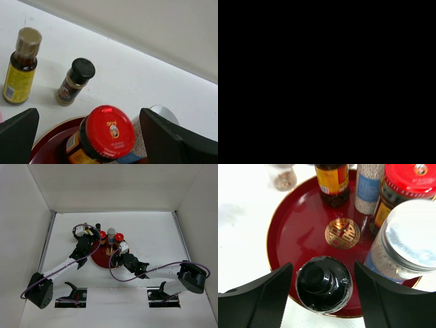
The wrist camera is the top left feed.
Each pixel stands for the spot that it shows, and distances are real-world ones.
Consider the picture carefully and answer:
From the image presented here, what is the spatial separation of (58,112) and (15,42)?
6.97 inches

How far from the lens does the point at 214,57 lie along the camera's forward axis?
2.249ft

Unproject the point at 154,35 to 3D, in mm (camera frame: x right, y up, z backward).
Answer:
(138, 142, -612)

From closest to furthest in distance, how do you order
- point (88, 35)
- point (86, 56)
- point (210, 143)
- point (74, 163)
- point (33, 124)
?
point (210, 143) < point (33, 124) < point (74, 163) < point (86, 56) < point (88, 35)

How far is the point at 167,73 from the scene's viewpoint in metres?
0.622

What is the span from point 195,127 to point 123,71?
25.5cm

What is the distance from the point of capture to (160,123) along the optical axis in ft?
0.351

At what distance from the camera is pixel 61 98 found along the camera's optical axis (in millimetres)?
357

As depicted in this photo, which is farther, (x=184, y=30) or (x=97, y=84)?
(x=184, y=30)

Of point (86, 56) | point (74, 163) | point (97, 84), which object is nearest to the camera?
point (74, 163)

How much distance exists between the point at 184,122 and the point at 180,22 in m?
0.281

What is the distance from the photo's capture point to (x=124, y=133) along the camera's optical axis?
23.7 centimetres

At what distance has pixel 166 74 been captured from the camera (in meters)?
0.615

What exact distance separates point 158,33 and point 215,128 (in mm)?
334

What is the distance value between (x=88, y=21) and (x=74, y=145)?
1.355 feet

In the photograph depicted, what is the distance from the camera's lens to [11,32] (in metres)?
0.404

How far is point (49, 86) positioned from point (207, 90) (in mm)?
556

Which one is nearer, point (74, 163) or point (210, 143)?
point (210, 143)

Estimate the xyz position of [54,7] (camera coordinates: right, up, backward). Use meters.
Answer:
(-0.152, 0.207, -0.537)

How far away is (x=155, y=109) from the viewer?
0.268 m

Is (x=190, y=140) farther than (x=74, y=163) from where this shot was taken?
No

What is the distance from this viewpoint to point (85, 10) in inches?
21.61

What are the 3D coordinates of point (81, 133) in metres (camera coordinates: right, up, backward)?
(-0.033, -0.062, -0.230)
